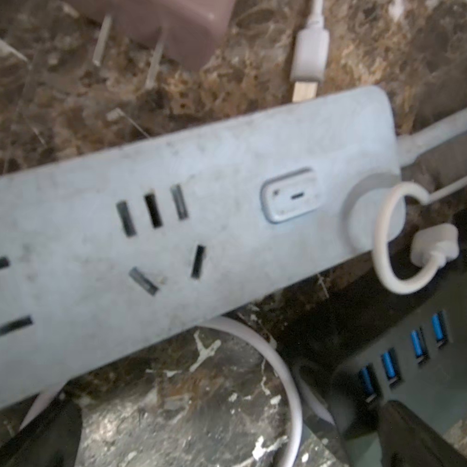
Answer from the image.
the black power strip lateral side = right
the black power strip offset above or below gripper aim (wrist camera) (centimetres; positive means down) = -1.8
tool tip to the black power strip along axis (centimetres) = 1.0
